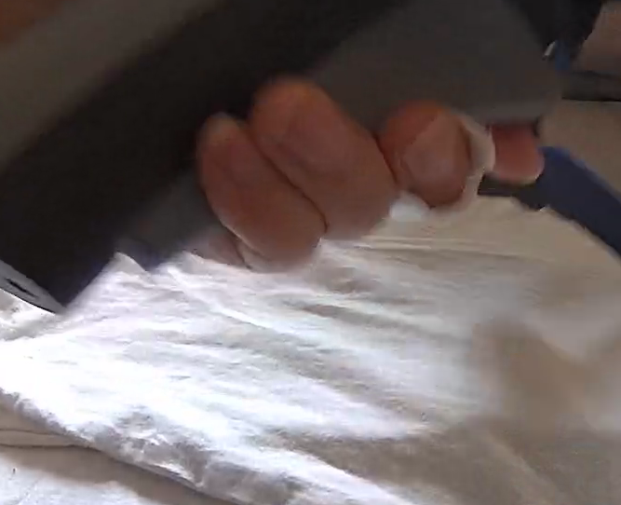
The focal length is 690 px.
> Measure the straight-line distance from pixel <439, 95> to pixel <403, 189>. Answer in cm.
1.9 cm
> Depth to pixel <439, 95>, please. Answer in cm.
11.8 cm
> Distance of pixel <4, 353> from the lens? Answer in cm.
28.5 cm
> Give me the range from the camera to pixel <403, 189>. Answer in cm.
11.5 cm
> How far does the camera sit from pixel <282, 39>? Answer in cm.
10.9 cm
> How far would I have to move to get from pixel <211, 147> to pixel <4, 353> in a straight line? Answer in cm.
22.4 cm
